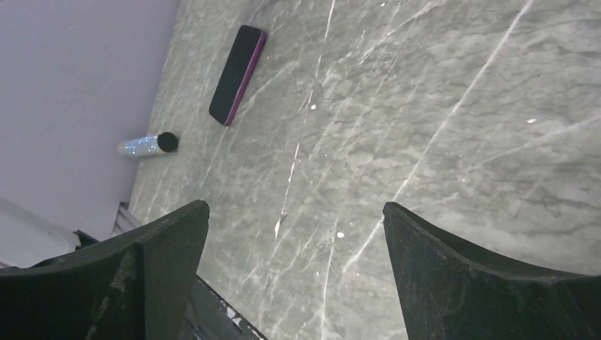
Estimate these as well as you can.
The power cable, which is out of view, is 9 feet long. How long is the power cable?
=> 9 feet
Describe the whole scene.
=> Two dark gripper jaws are held open above a grey marble-patterned surface with pale veins. A dark, flat object with a magenta edge lies near the top left, and a small clear cylinder with a black end is by the left edge of the surface. A plain pale surface fills the upper left corner.
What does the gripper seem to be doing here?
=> Reaching over a nearly empty surface with open jaws
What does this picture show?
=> It shows a gripper's dark jaws over a grey marbled surface, with a few objects off to the left.
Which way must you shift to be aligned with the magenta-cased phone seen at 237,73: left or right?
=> That's left.
